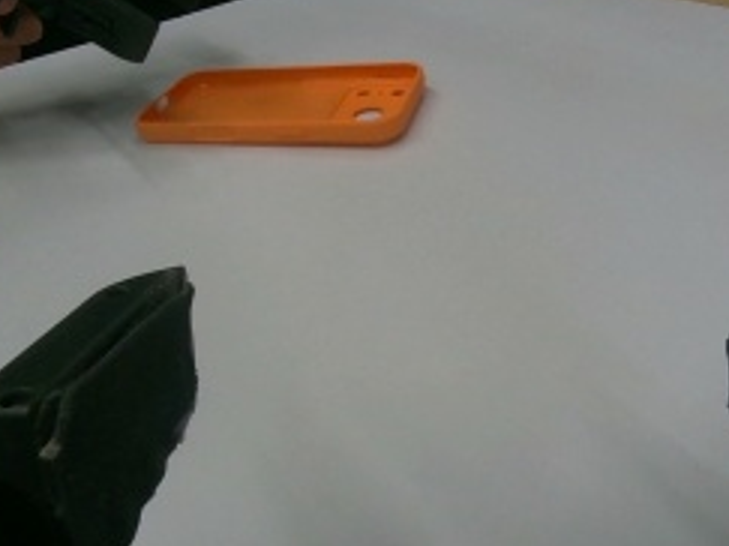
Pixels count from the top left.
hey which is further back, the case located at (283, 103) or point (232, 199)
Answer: the case located at (283, 103)
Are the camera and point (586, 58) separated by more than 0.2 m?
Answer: yes
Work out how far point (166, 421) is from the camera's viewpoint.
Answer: Roughly 0.084 m from the viewpoint.
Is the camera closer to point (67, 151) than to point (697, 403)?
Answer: no
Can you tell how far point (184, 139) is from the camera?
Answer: I'd say 0.356 m.
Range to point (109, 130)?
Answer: Its depth is about 0.385 m.
